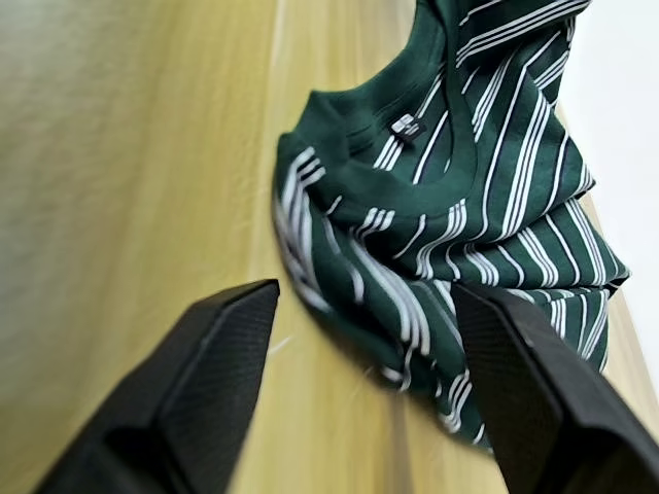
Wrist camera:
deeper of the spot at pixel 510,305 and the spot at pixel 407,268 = the spot at pixel 407,268
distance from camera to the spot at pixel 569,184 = 23.7 cm
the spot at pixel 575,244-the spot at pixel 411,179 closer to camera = the spot at pixel 411,179
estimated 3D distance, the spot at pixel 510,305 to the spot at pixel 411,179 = 14.9 cm
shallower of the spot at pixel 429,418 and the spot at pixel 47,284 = the spot at pixel 47,284
